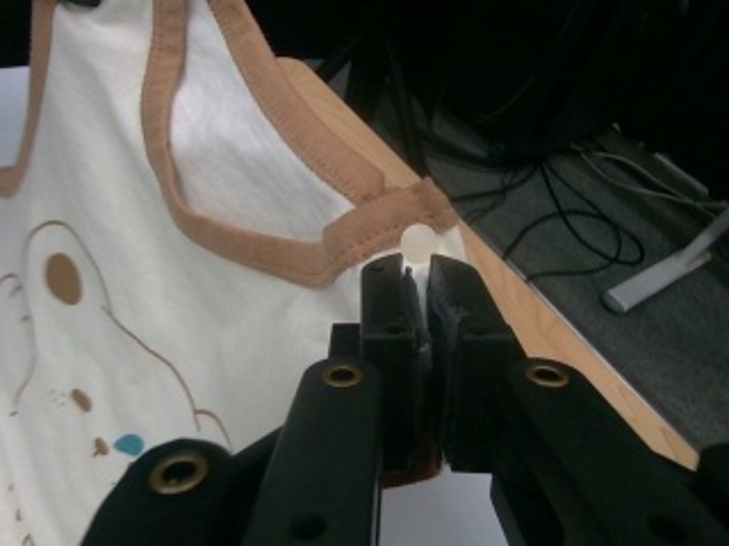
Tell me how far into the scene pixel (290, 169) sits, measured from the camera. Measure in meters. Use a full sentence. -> The distance between the lens and pixel (290, 169) is 0.141 m.
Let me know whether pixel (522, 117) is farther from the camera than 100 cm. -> yes
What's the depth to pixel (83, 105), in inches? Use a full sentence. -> From the lens, pixel (83, 105) is about 6.9 in away.
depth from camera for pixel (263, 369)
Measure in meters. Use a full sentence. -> The camera is separated from pixel (263, 369) by 0.150 m.
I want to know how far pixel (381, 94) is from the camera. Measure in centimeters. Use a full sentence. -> Pixel (381, 94) lies at roughly 161.6 cm from the camera.
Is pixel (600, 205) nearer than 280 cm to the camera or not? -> yes
